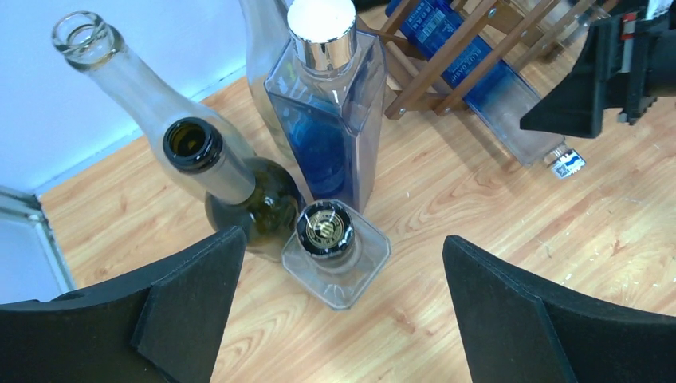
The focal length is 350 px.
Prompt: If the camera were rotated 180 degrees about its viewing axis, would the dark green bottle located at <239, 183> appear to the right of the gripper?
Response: yes

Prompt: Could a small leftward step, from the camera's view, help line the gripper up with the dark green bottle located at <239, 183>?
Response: yes

